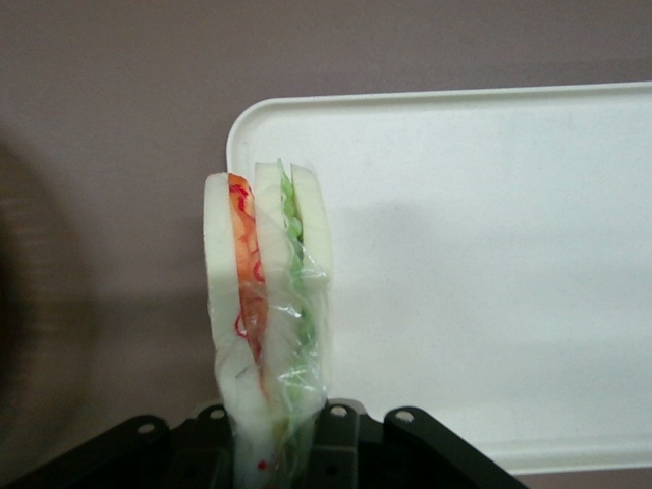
Q: How big is the depth gap between pixel (386, 290) and the sandwich at (266, 305) in millimetres?
A: 140 millimetres
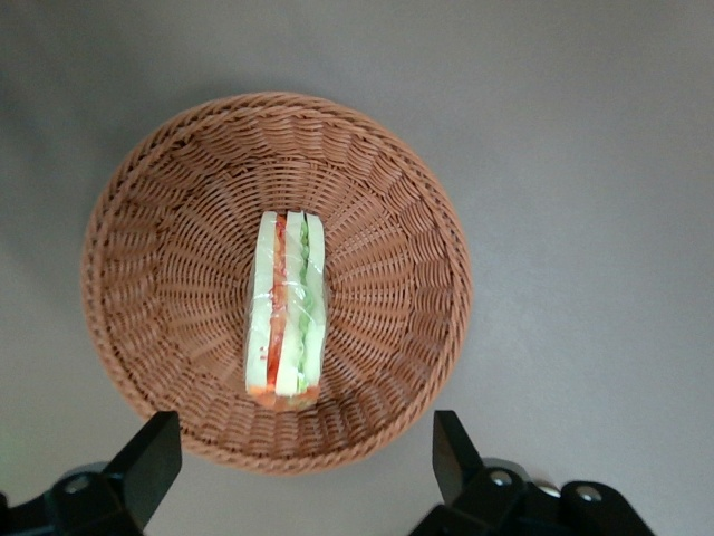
Q: How big is the depth gap between pixel (571, 200) and the sandwich at (286, 309) in millimetres?
A: 78 millimetres
